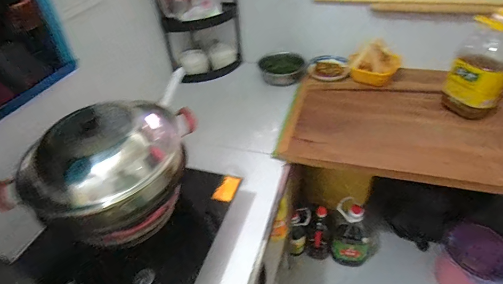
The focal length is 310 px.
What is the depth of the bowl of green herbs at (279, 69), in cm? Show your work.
Edges: (257, 63), (307, 63)
Real size ≈ 22.5 cm
Apparent size = 307 - 257 = 50 px
Depth = focal length × real size / apparent size = 310 × 22.5 / 50 = 139.5 cm
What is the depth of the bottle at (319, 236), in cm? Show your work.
Edges: (319, 205), (317, 259)
Real size ≈ 24.2 cm
Apparent size = √((319 - 317)² + (259 - 205)²) = 54 px
Depth = focal length × real size / apparent size = 310 × 24.2 / 54 = 138.9 cm
